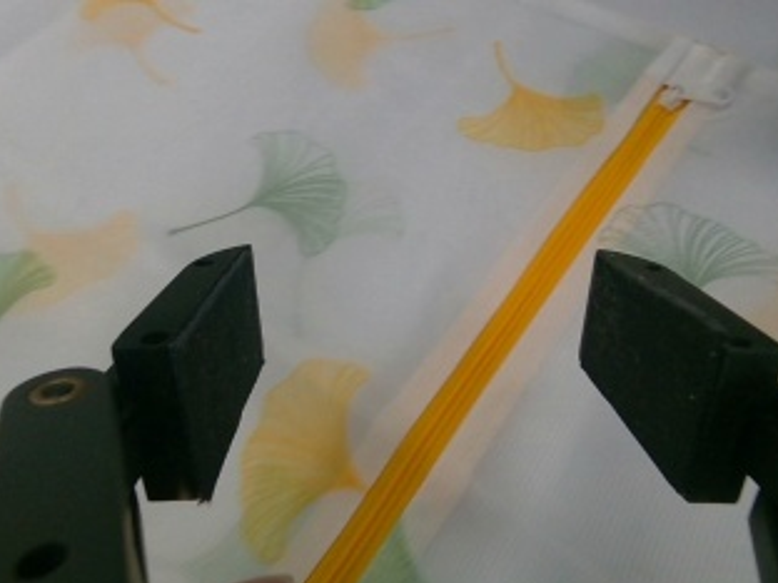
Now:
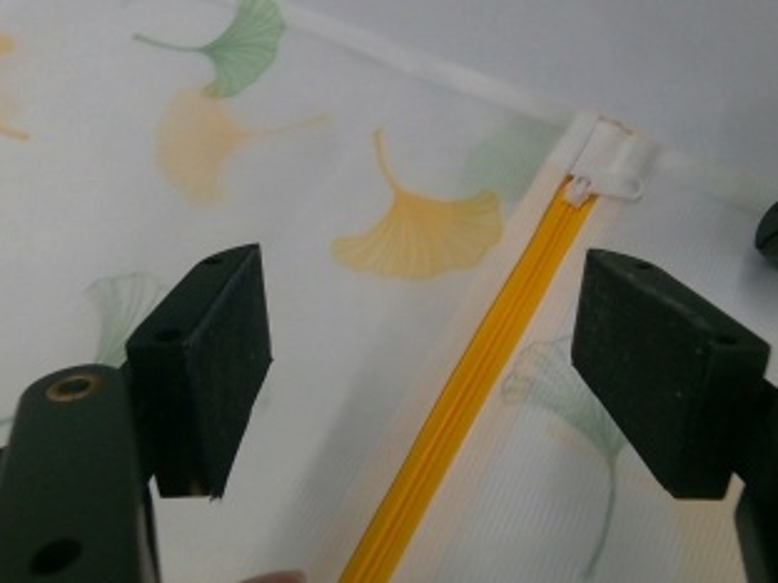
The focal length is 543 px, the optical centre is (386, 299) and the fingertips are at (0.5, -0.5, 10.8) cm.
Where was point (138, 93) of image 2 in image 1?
[292, 3]
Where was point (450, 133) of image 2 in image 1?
[560, 48]
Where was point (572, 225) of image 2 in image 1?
[663, 125]
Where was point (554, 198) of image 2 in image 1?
[650, 102]
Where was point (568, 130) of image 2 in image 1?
[664, 52]
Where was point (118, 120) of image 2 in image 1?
[275, 22]
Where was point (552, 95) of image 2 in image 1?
[654, 24]
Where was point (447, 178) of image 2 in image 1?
[558, 79]
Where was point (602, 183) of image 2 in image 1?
[694, 91]
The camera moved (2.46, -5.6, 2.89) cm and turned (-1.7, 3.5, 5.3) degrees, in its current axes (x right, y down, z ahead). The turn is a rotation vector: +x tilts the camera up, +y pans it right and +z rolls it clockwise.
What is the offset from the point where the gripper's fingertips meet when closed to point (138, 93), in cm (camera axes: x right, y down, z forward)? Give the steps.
Same point in image 1: (292, 3)
Lens distortion: small
Without the rotation = (292, 3) rotated by (1.7, -3.5, -5.3) degrees = (227, -11)
Parallax in y = -11 - 93 = -104 px
Pixels from centre = -11 - 299 = -310 px
Depth = (focal length * move down - pixels from centre * move ahead) / parallax = (543 * (-5.6) - (-310) * 2.89) / (-104) = (-3040.8 - (-895.9)) / (-104) = -2144.9 / (-104) = 20.6 cm
Right of the camera = (x - centre x) * depth / focal length = (138 - 386) * 20.6 / 543 = -9.4 cm
Down from the camera = (y - centre y) * depth / focal length = (93 - 299) * 20.6 / 543 = -7.8 cm
Offset = (right, down, depth) - fingertips = (-9.4, -7.8, 20.6) - (0.5, -0.5, 10.8) = (-9.9, -7.3, 9.8) cm
Between the fingers? no
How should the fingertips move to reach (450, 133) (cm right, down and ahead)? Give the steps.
Same point in image 1: (560, 48)
Lens distortion: small
Without the rotation = (560, 48) rotated by (1.7, -3.5, -5.3) degrees = (502, 19)
Parallax in y = 19 - 133 = -114 px
Pixels from centre = 19 - 299 = -280 px
Depth = (focal length * move down - pixels from centre * move ahead) / parallax = (543 * (-5.6) - (-280) * 2.89) / (-114) = (-3040.8 - (-809.2)) / (-114) = -2231.6 / (-114) = 19.6 cm
Right of the camera = (x - centre x) * depth / focal length = (450 - 386) * 19.6 / 543 = 2.3 cm
Down from the camera = (y - centre y) * depth / focal length = (133 - 299) * 19.6 / 543 = -6.0 cm
Offset = (right, down, depth) - fingertips = (2.3, -6.0, 19.6) - (0.5, -0.5, 10.8) = (1.8, -5.5, 8.8) cm
Between the fingers? no
